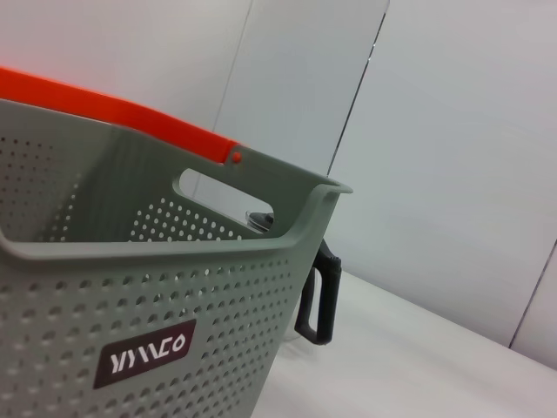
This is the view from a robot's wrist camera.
(1) Has the spot at (530, 105) got more than 1000 millimetres of space between it and the camera?
Solution: no
(2) Estimate the distance between the camera and the spot at (399, 41). In millimetres, please.
Solution: The camera is 934 millimetres from the spot at (399, 41).
(3) Depth reading at the spot at (133, 42) (millimetres)?
Solution: Around 499 millimetres.
(4) The spot at (330, 67) and the spot at (193, 205): which of them is farther from the lens?
Solution: Probably the spot at (330, 67).
(5) How much distance separates the camera from the spot at (232, 192) (millimetres)?
Solution: 731 millimetres or so.
(6) Estimate the camera's range to the spot at (200, 204). In millimetres, please.
Solution: Close to 470 millimetres.
(7) Using depth, how far is the spot at (200, 204) from the spot at (193, 205) (millimetres)?
Solution: About 7 millimetres apart.
